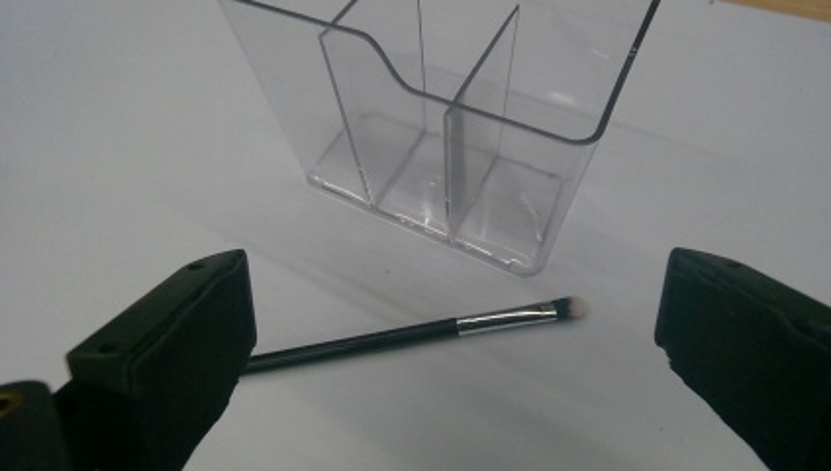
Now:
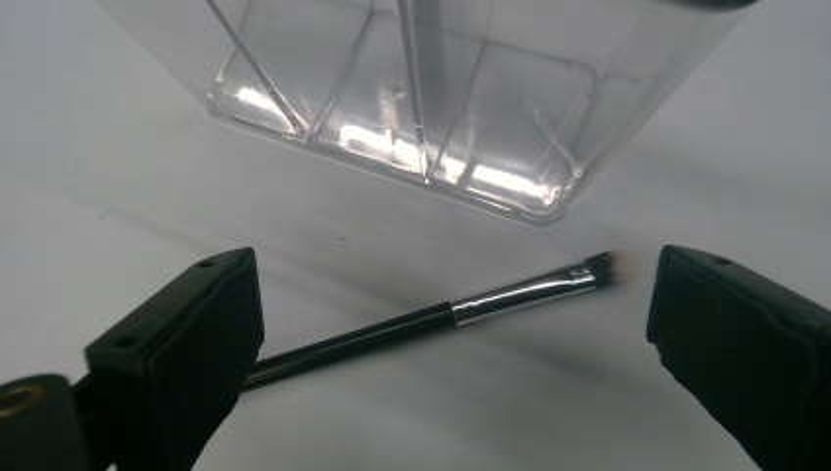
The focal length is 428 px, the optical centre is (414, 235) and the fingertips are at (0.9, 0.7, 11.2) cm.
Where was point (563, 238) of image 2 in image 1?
[539, 286]
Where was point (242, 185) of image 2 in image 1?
[322, 230]
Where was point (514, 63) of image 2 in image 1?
[514, 171]
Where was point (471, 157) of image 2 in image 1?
[480, 228]
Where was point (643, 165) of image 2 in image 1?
[596, 243]
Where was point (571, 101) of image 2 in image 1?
[549, 198]
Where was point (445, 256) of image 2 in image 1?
[456, 289]
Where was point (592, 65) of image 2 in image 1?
[562, 177]
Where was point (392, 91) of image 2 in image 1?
[431, 181]
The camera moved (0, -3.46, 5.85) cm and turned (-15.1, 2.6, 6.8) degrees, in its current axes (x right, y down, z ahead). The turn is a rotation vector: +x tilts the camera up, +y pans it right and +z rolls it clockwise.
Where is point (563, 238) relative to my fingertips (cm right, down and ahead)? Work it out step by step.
Same point in image 1: (539, 286)
Lens distortion: small
Without the rotation = (539, 286) rotated by (15.1, -2.6, -6.8) degrees = (517, 159)
Parallax in y = 159 − 238 = -79 px
Pixels from centre = 159 − 235 = -76 px
Depth = (focal length × move down − pixels from centre × move ahead) ÷ parallax = (428 × (-3.46) − (-76) × 5.85) ÷ (-79) = (-1480.88 − (-444.6)) ÷ (-79) = -1036.28 ÷ (-79) = 13.1 cm
Right of the camera = (x − centre x) × depth ÷ focal length = (563 − 414) × 13.1 ÷ 428 = 4.6 cm
Down from the camera = (y − centre y) × depth ÷ focal length = (238 − 235) × 13.1 ÷ 428 = 0.1 cm
From the fingertips = (right, down, depth) − fingertips = (4.6, 0.1, 13.1) − (0.9, 0.7, 11.2) = (3.7, -0.6, 1.9) cm
Would the fingertips close on that exact spot? no
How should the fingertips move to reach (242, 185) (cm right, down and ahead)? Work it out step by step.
Same point in image 1: (322, 230)
Lens distortion: small
Without the rotation = (322, 230) rotated by (15.1, -2.6, -6.8) degrees = (291, 127)
Parallax in y = 127 − 185 = -58 px
Pixels from centre = 127 − 235 = -108 px
Depth = (focal length × move down − pixels from centre × move ahead) ÷ parallax = (428 × (-3.46) − (-108) × 5.85) ÷ (-58) = (-1480.88 − (-631.8)) ÷ (-58) = -849.08 ÷ (-58) = 14.6 cm
Right of the camera = (x − centre x) × depth ÷ focal length = (242 − 414) × 14.6 ÷ 428 = -5.9 cm
Down from the camera = (y − centre y) × depth ÷ focal length = (185 − 235) × 14.6 ÷ 428 = -1.7 cm
From the fingertips = (right, down, depth) − fingertips = (-5.9, -1.7, 14.6) − (0.9, 0.7, 11.2) = (-6.8, -2.4, 3.4) cm
Would the fingertips close on that exact spot? no
